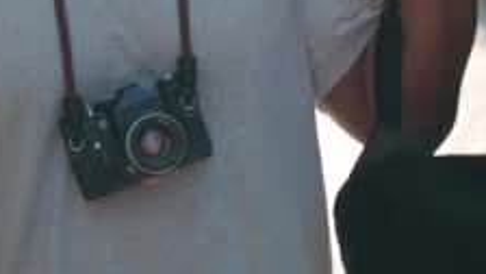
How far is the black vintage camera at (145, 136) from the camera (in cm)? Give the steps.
Opposite edges: (66, 152), (200, 105)
True span ≈ 15.5 cm
Apparent span = sqrt((200 - 66)^2 + (152 - 105)^2) = 142 px
Focal length ≈ 2260 px
Distance = focal length * true span / apparent span = 2260 * 15.5 / 142 = 246.7 cm
